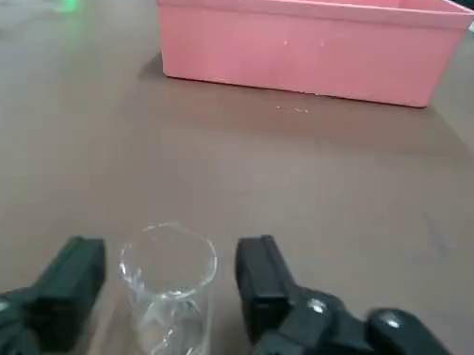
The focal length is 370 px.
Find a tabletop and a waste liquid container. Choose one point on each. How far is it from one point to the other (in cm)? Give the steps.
Tabletop: at (43, 139), depth ≈ 30.9 cm
Waste liquid container: at (306, 44), depth ≈ 38.1 cm
Gap across the image ≈ 26.4 cm
Depth gap = 38.1 − 30.9 = 7.2 cm
Straight-line distance = √(gap across the image² + depth gap²) = √(26.4² + 7.2²) = 27.4 cm
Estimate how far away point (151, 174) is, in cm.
27.1
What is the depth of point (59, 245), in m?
0.21
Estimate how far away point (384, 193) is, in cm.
26.2
